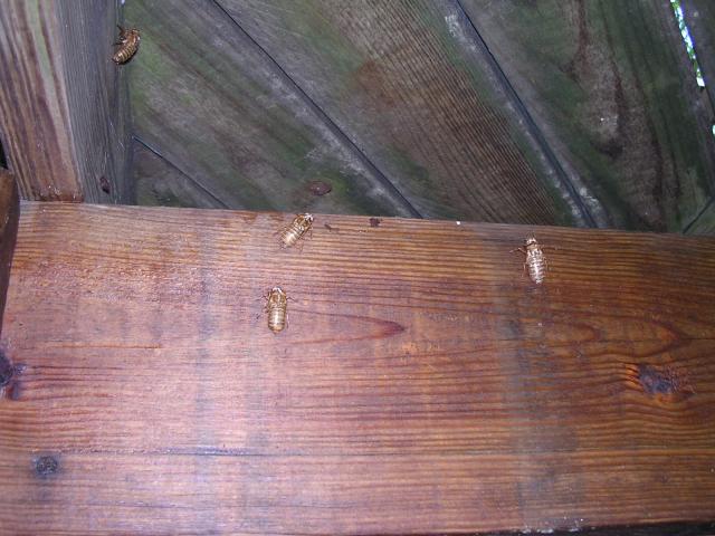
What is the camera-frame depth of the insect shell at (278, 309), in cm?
42.8
